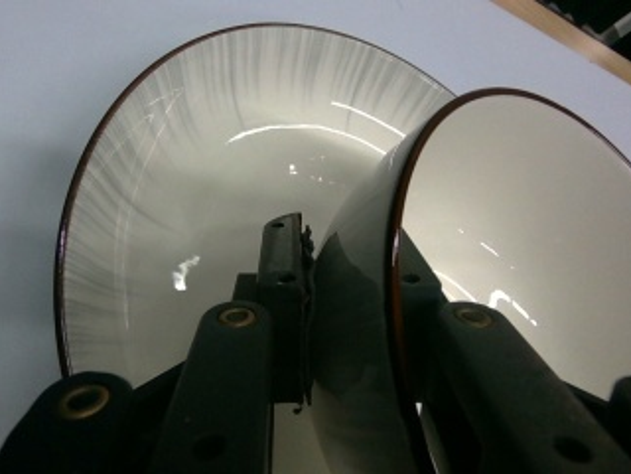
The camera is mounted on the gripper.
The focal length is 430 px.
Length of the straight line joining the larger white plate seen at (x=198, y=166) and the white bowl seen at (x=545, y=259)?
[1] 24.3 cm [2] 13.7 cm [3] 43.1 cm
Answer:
2
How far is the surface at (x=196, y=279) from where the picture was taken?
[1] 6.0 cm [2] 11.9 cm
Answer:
2
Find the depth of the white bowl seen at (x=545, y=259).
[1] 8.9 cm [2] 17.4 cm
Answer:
2
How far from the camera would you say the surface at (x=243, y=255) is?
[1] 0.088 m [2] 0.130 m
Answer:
2
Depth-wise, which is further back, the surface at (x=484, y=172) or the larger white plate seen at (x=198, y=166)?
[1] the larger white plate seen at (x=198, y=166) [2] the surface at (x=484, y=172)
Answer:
2
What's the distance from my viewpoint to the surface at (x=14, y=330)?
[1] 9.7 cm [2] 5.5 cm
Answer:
1
